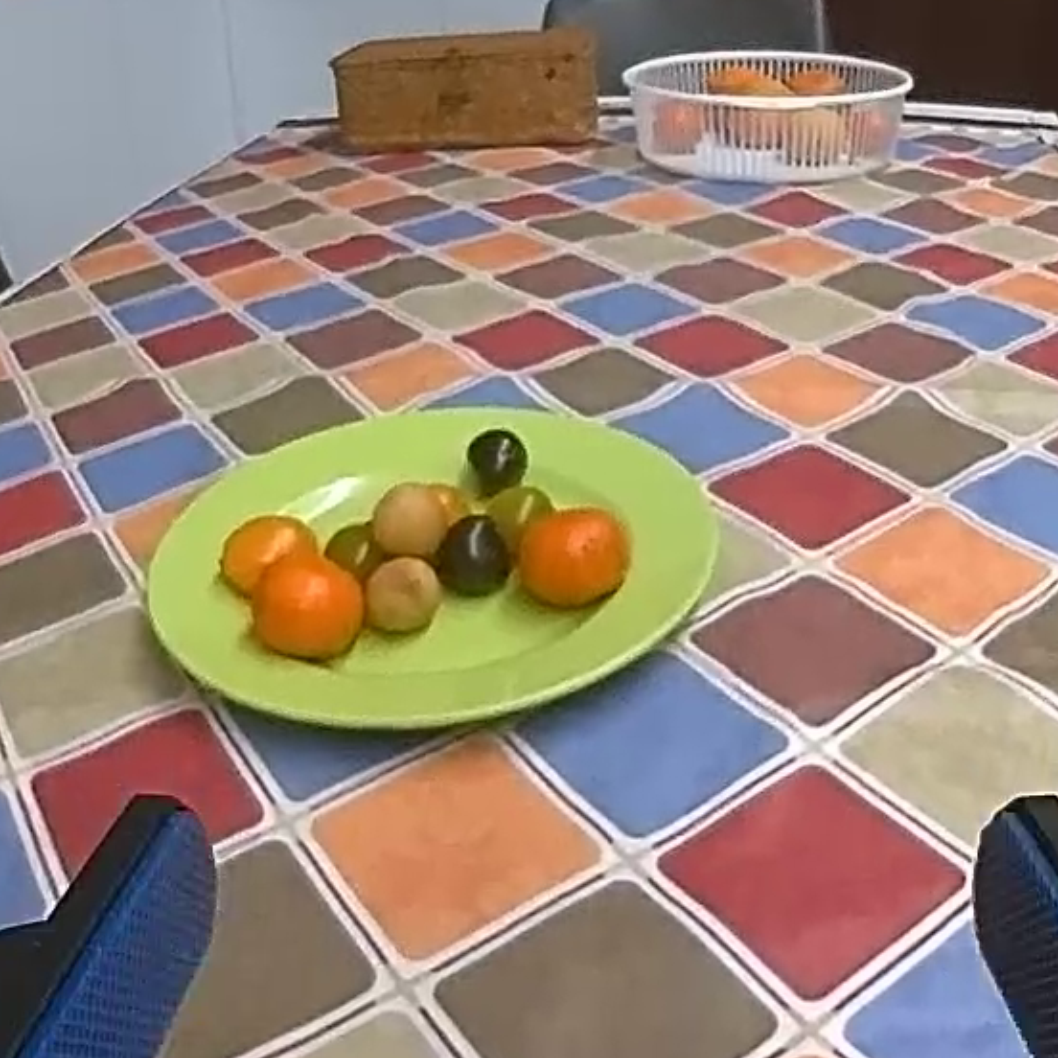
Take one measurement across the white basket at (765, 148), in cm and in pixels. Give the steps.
Physical size ≈ 23.7 cm
Edges: (629, 114), (903, 114)
Size in pixels = 903 - 629 = 274 px
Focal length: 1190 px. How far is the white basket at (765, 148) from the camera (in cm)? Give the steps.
Distance = focal length * physical size / size in pixels = 1190 * 23.7 / 274 = 102.9 cm
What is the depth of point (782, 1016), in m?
0.28
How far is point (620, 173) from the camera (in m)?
1.01
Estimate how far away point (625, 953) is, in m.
0.30
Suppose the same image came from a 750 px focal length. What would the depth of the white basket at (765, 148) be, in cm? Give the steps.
Distance = focal length * physical size / size in pixels = 750 * 23.7 / 274 = 64.9 cm
